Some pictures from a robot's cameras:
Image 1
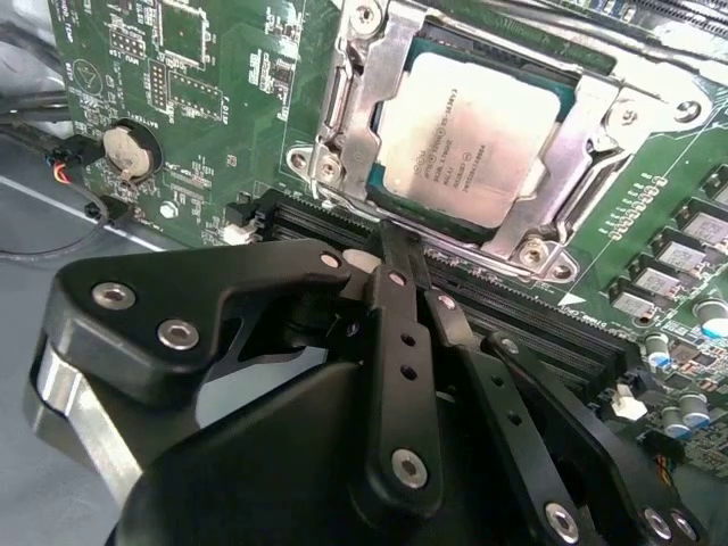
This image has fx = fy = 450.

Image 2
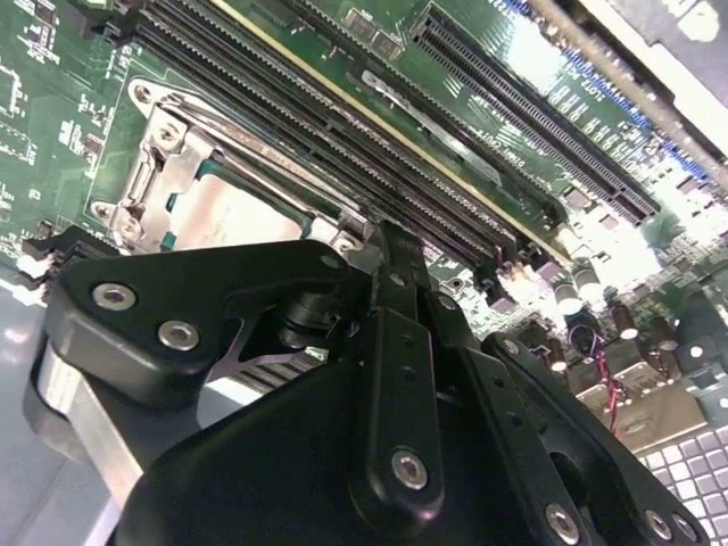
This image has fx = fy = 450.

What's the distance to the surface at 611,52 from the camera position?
about 5.7 cm
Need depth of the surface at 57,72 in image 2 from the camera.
about 14.3 cm
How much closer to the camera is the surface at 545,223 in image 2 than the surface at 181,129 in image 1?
3.1 cm
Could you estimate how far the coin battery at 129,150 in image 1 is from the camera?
about 16.9 cm
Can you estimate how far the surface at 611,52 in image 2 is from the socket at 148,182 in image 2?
about 14.7 cm
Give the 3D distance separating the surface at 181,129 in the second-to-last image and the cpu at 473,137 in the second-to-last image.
about 10.5 cm
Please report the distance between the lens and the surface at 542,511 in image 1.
about 6.8 cm
